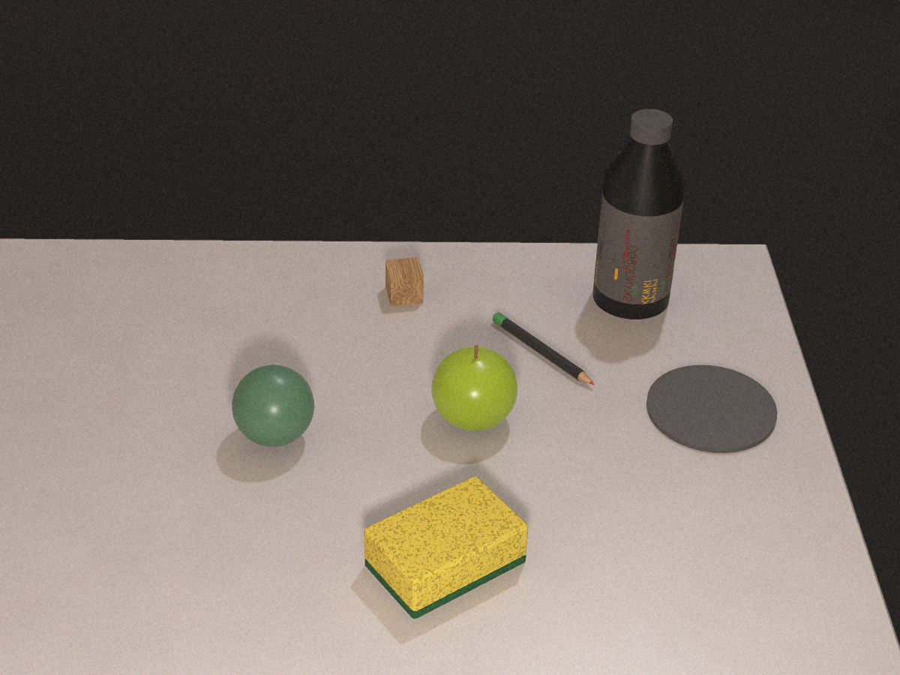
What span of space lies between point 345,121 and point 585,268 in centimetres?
168.5

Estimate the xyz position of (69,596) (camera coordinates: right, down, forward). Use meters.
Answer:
(-0.236, 0.161, 0.925)

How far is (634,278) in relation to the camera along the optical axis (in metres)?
1.141

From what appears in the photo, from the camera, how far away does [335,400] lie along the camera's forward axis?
1.080 meters

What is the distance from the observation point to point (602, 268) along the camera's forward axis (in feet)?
3.788

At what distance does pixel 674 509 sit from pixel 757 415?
11.7 cm

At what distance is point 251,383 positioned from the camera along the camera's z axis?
3.311ft

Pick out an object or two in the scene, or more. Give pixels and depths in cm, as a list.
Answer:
- ball [273,406]: 100.1 cm
- sponge [445,546]: 92.0 cm

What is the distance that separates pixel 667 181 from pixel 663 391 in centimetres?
15.5

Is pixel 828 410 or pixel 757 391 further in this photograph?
pixel 828 410

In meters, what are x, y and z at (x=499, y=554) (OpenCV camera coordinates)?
(0.031, 0.136, 0.933)

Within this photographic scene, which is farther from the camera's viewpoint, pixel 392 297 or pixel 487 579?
pixel 392 297

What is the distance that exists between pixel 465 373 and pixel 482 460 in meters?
0.062

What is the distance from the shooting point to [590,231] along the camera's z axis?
2.558 metres

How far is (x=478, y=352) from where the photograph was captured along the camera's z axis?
103.7 cm

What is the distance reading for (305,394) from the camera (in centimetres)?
101.6

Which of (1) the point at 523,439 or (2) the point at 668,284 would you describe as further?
(2) the point at 668,284

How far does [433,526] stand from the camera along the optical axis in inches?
36.75
